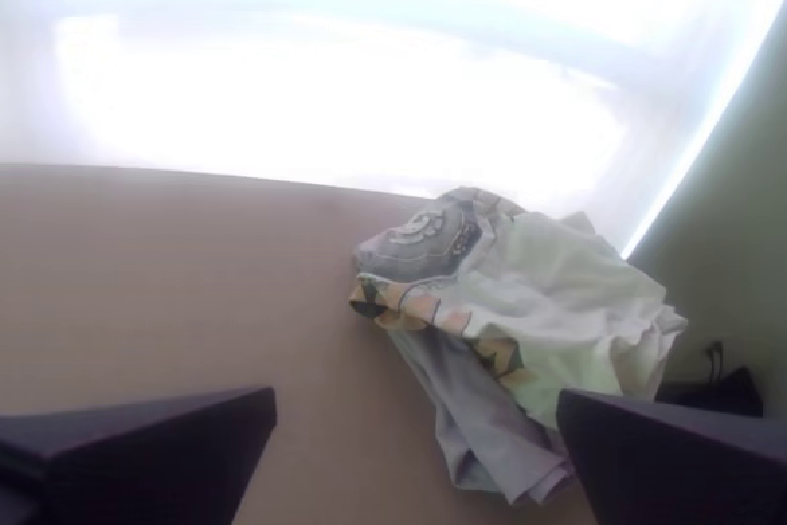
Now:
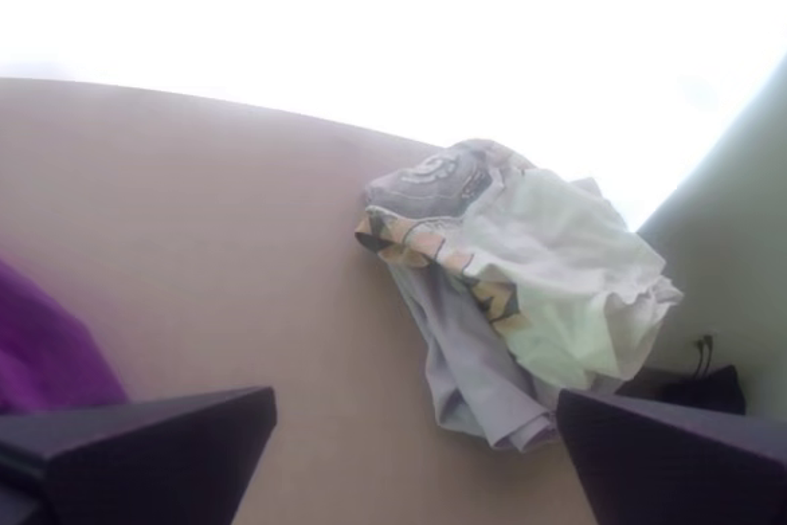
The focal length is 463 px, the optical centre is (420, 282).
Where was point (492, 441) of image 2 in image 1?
[510, 497]
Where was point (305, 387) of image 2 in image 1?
[317, 463]
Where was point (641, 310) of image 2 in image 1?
[647, 346]
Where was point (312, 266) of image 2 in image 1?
[310, 339]
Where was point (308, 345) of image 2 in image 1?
[315, 421]
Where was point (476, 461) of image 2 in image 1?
[493, 518]
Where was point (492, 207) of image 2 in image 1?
[484, 260]
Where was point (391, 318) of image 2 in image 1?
[395, 384]
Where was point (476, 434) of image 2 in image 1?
[492, 491]
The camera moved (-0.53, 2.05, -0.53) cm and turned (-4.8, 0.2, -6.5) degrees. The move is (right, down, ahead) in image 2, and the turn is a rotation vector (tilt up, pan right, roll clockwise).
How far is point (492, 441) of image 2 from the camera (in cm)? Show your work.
In image 1: (510, 497)
Lens distortion: too large to triangulate
Depth: about 31.4 cm
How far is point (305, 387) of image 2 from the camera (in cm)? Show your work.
In image 1: (317, 463)
Lens distortion: too large to triangulate
Depth: about 35.3 cm
